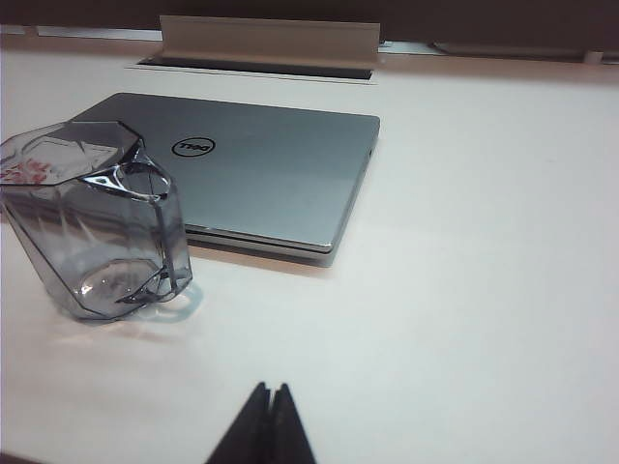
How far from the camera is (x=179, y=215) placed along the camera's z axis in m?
0.24

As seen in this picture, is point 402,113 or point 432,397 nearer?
point 432,397

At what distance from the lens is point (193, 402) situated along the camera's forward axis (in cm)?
22.7

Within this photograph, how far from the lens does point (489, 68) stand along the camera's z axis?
65.6 cm

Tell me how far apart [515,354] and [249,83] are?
0.51m

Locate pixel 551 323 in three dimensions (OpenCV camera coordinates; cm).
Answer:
(14.2, 5.6, 26.6)

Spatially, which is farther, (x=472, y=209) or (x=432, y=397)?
(x=472, y=209)

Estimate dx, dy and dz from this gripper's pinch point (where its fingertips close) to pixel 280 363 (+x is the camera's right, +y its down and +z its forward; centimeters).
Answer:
(-1.1, 3.7, 15.0)

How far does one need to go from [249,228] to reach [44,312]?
5.47 inches

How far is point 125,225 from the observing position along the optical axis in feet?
0.76

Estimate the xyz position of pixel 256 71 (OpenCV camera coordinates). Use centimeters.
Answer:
(-8.8, -24.2, 66.7)

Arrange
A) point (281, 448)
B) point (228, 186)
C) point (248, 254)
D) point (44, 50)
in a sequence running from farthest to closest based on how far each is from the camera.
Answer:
point (44, 50) > point (228, 186) > point (248, 254) > point (281, 448)

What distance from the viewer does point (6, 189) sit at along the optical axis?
204 mm

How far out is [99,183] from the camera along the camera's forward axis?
0.691 feet

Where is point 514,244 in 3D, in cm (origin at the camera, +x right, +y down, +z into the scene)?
(14.7, 1.0, 32.7)

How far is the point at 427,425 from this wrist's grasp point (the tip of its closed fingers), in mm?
147

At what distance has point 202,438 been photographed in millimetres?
212

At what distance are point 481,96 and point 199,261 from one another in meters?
0.43

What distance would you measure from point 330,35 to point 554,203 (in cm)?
45.2

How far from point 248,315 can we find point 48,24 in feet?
2.76

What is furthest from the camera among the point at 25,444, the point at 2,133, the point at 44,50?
the point at 44,50

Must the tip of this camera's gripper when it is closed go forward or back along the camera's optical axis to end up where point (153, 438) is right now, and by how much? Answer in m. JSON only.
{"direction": "forward", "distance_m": 0.117}

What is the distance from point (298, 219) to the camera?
0.32 m

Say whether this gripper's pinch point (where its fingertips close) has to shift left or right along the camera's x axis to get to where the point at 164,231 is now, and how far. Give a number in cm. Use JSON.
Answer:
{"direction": "left", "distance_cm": 7.0}

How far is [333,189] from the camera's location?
0.35 meters

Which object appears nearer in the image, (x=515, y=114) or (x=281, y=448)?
(x=281, y=448)

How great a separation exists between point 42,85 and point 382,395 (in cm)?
65.0
